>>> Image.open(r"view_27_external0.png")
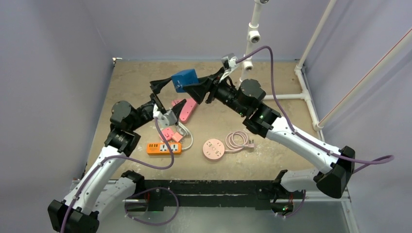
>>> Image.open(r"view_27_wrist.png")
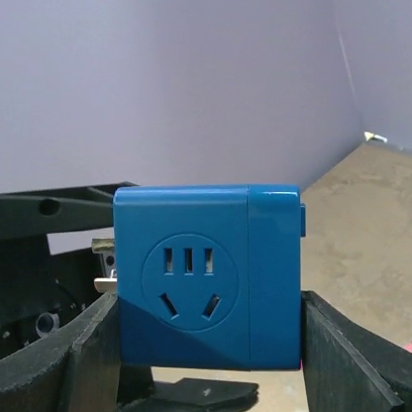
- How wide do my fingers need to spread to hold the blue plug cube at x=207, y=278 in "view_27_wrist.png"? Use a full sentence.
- A grasp on the blue plug cube at x=207, y=278 in "view_27_wrist.png" requires a jaw opening of about 5.6 cm.
